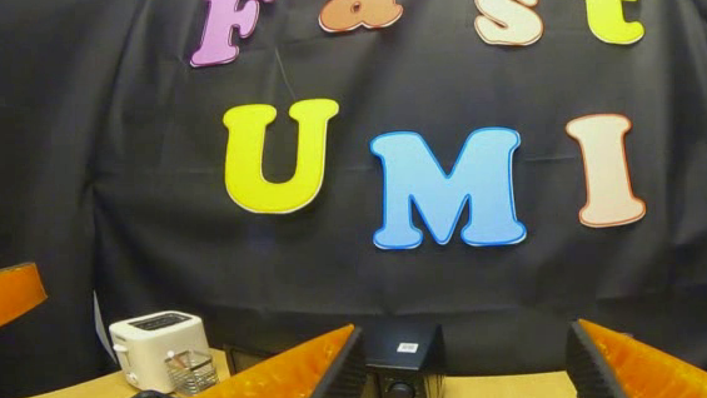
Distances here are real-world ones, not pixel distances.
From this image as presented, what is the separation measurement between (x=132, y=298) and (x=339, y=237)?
711 millimetres

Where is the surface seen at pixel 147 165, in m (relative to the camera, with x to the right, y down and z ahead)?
(-0.616, -0.090, 1.073)

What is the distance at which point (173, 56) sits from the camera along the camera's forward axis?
43.60 inches

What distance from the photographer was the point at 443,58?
3.047 ft

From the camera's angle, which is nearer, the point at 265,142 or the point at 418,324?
the point at 418,324

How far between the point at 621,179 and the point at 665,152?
0.151 meters

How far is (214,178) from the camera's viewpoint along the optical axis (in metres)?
1.022

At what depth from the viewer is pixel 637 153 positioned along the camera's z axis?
0.763 m

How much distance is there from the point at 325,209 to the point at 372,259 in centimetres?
17.0

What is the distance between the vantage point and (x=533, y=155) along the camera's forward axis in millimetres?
834

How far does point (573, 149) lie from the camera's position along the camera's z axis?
81.1 centimetres

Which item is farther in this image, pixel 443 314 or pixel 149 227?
pixel 149 227

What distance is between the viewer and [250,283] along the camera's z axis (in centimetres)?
97.6

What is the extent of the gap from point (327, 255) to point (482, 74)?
61.7 centimetres

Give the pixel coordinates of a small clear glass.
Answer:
(190, 373)

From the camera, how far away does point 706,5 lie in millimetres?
702

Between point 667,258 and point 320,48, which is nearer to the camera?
point 667,258

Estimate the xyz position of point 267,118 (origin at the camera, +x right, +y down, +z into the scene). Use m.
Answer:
(-0.230, -0.228, 1.012)
